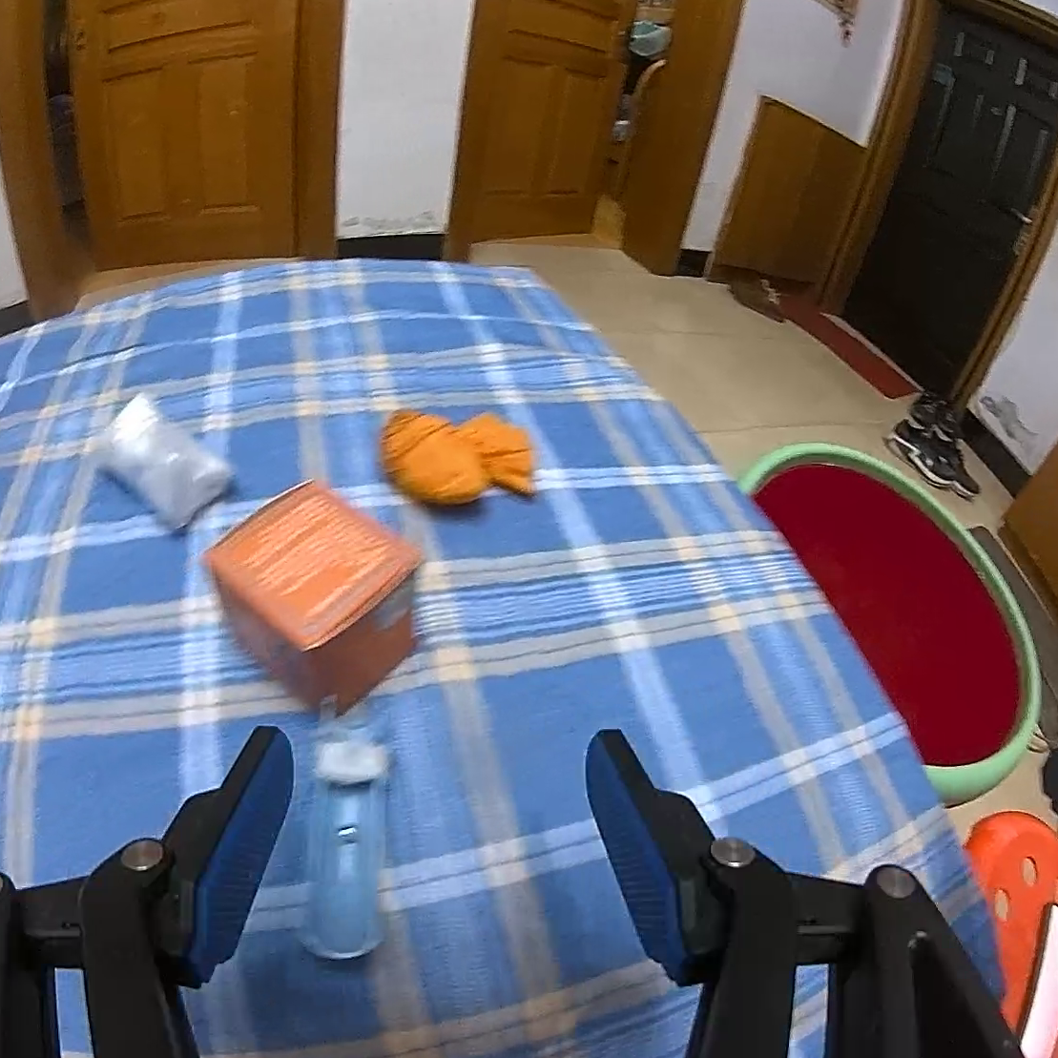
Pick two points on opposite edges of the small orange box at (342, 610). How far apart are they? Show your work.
Real size ~ 6.4 cm
Opposite edges: (249, 517), (396, 664)
Size in the image = sqrt((396 - 249)**2 + (664 - 517)**2) = 208 px
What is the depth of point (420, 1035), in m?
0.121
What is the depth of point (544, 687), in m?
0.193
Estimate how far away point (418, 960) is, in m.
0.135
